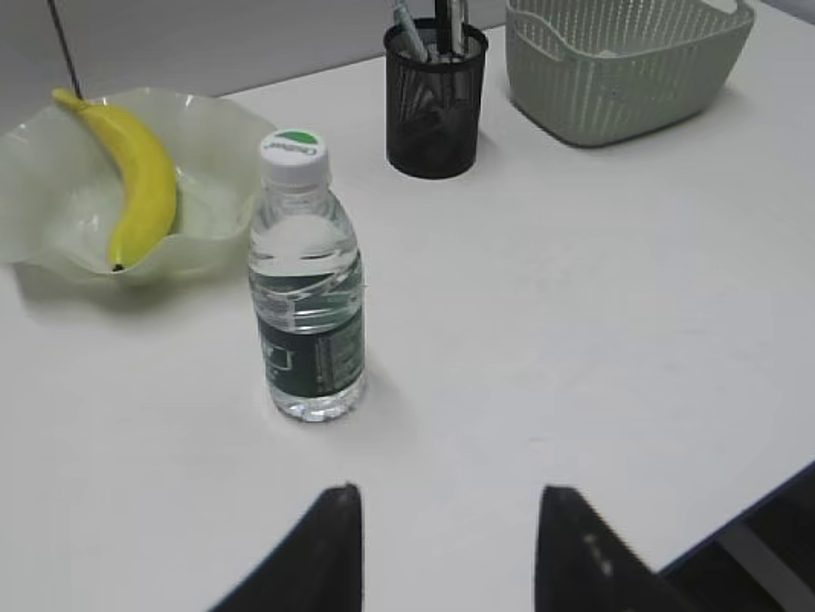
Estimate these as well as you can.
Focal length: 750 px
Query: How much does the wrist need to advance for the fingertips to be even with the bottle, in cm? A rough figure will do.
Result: 25
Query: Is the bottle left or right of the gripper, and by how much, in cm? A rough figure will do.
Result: 7 left
